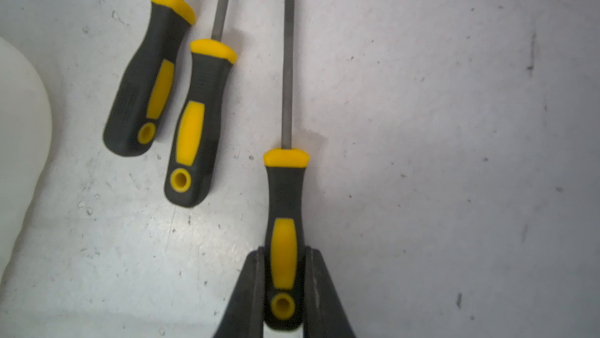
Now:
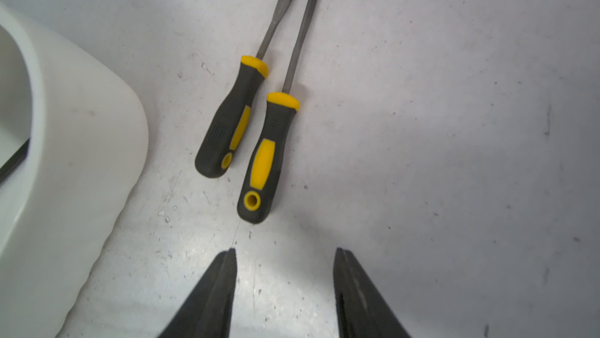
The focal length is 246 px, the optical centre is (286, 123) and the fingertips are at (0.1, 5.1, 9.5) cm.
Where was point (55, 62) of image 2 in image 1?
out of view
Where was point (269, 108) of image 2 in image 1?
[195, 61]
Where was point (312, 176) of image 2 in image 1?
[258, 143]
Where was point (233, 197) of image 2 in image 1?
[165, 177]
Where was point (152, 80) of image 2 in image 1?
[51, 40]
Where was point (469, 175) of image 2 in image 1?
[441, 126]
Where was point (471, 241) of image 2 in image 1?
[442, 203]
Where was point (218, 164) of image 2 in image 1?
[134, 137]
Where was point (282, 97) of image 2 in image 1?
[211, 46]
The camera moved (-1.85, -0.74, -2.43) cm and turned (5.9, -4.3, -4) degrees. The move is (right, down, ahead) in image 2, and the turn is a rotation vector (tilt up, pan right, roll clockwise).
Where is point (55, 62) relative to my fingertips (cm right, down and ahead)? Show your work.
Same point in image 1: out of view, so can't triangulate
Depth by eye: about 9.6 cm
Right of the camera = (x - centre x) * depth / focal length = (55 - 286) * 9.6 / 246 = -9.0 cm
Down from the camera = (y - centre y) * depth / focal length = (62 - 123) * 9.6 / 246 = -2.4 cm
Offset = (right, down, depth) - fingertips = (-9.0, -2.4, 9.6) - (0.1, 5.1, 9.5) = (-9.1, -7.5, 0.1) cm
Is that point where the fingertips would close? no
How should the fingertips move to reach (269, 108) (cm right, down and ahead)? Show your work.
Same point in image 1: (195, 61)
Lens distortion: small
Corrected for the turn = (195, 61) rotated by (-5.9, 4.3, 4) degrees = (221, 83)
Shift in x = 221 - 269 = -48 px
Pixels from centre = 221 - 286 = -65 px
Depth = (focal length * move right - pixels from centre * move ahead) / shift = (246 * (-1.85) - (-65) * (-2.43)) / (-48) = (-455.1 - 157.95) / (-48) = -613.05 / (-48) = 12.8 cm
Right of the camera = (x - centre x) * depth / focal length = (269 - 286) * 12.8 / 246 = -0.9 cm
Down from the camera = (y - centre y) * depth / focal length = (108 - 123) * 12.8 / 246 = -0.8 cm
Offset = (right, down, depth) - fingertips = (-0.9, -0.8, 12.8) - (0.1, 5.1, 9.5) = (-1.0, -5.9, 3.3) cm
Is that point where the fingertips would close? no
